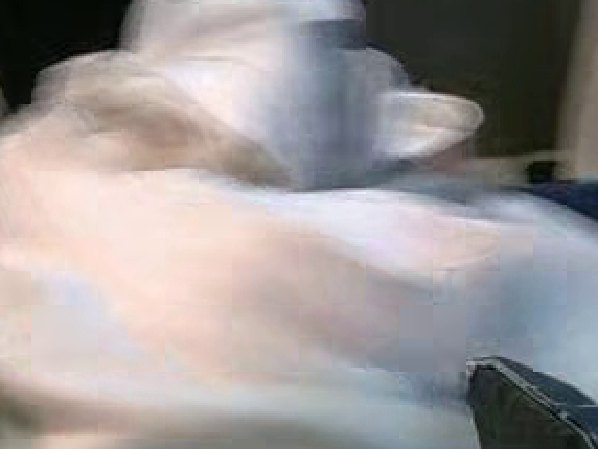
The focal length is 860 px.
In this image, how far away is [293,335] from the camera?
4.46 inches

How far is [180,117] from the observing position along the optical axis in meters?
0.162

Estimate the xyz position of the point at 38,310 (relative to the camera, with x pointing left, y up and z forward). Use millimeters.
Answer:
(38, -12, 120)

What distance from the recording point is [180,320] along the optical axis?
11.6cm

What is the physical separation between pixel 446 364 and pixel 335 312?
1.6 cm

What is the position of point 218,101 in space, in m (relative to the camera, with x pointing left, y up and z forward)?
(0.015, 0.023, 0.164)

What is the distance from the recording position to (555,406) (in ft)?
0.306

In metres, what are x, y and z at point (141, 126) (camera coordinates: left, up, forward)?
(0.031, 0.019, 0.165)

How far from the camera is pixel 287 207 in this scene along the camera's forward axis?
0.412ft

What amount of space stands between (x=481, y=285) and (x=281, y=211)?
2.9cm

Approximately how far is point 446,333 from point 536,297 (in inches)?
0.71

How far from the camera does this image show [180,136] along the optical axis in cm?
16.0

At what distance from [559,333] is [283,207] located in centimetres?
4.5

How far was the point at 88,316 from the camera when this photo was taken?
119 millimetres

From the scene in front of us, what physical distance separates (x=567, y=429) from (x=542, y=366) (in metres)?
0.037

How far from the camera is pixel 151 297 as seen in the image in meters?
0.120

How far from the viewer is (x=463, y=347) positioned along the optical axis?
11.6 cm

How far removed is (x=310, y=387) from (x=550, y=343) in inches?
1.60
